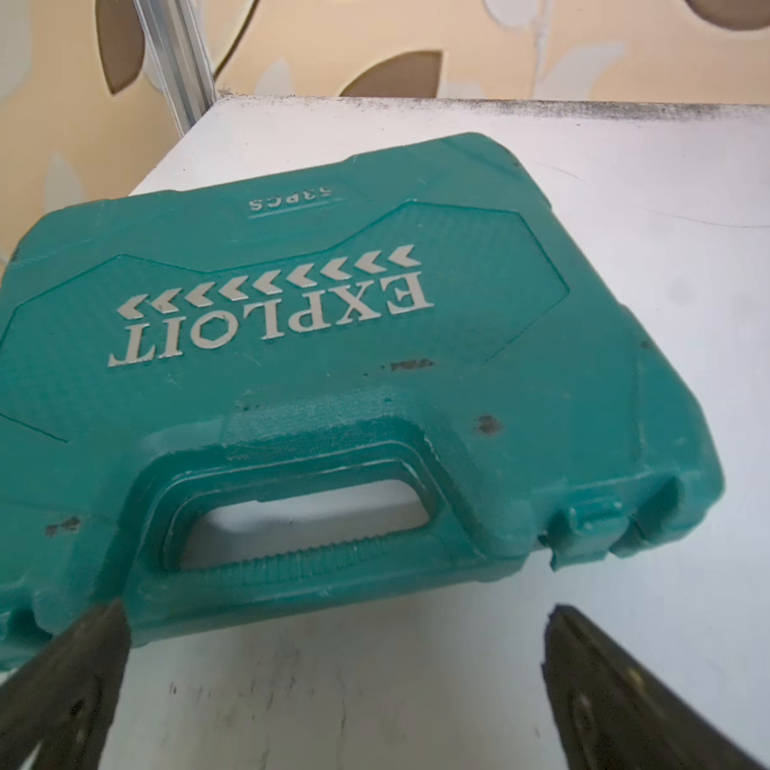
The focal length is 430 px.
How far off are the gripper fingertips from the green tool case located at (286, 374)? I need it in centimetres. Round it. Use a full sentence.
The gap from the gripper tips to the green tool case located at (286, 374) is around 8 cm.

